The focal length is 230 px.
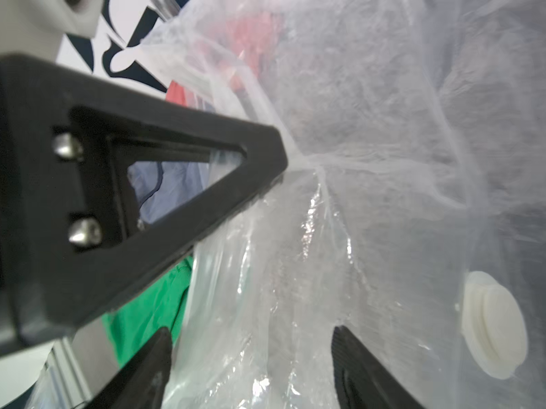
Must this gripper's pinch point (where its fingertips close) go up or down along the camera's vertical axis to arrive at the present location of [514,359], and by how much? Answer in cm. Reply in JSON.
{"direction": "down", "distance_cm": 3.9}

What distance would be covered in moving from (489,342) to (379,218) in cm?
10.4

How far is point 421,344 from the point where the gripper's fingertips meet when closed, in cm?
14.9

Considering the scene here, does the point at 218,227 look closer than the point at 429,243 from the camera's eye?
Yes

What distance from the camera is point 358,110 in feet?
0.875

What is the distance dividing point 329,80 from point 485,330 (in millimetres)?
275

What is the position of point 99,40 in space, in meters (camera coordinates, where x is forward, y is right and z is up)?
(0.449, -0.356, 0.314)

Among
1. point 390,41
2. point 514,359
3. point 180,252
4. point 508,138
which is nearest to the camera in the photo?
point 180,252

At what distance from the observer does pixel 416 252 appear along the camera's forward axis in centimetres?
19.7

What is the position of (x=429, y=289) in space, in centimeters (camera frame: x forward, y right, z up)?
(18.5, 12.1, -6.2)

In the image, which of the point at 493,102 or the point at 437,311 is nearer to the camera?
the point at 437,311

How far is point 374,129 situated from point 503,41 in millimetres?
116

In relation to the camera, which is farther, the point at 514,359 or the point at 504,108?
the point at 504,108

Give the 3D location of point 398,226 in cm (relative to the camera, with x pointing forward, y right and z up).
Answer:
(21.0, 11.0, -1.8)

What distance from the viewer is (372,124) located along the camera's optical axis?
25.3cm

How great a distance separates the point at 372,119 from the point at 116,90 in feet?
0.836

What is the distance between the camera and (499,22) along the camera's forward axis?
0.220 metres

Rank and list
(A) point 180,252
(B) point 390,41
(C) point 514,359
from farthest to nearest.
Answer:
1. (B) point 390,41
2. (C) point 514,359
3. (A) point 180,252

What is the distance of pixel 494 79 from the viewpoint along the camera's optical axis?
208mm

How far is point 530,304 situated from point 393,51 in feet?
0.808

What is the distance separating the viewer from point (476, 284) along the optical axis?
17.3 cm

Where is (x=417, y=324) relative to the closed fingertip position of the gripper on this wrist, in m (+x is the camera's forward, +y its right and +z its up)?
(0.088, 0.115, -0.035)

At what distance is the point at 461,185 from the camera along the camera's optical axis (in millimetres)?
196

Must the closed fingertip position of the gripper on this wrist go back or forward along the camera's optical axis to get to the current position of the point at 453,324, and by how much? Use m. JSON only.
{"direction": "forward", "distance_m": 0.077}

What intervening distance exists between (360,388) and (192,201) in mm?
74

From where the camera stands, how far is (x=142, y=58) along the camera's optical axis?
50.9 centimetres

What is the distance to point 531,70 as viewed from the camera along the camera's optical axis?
197 millimetres
